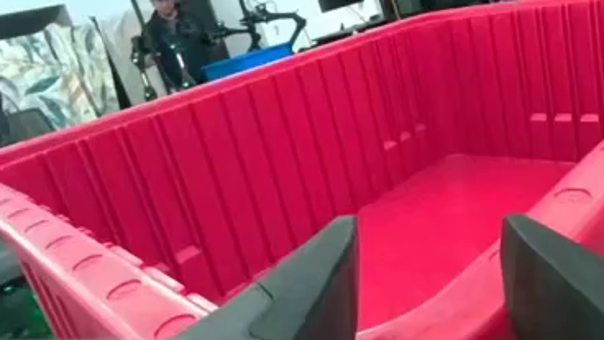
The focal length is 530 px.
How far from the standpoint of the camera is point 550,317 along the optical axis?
78 mm

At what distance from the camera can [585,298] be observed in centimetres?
6.6

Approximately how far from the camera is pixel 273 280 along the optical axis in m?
0.077

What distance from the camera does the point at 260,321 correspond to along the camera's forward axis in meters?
0.066

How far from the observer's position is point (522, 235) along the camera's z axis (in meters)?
0.089

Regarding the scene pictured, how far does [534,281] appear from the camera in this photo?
0.083 metres

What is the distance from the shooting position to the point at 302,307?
2.69 inches

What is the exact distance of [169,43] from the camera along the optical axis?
3.917 m

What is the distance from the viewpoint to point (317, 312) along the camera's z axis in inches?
2.71
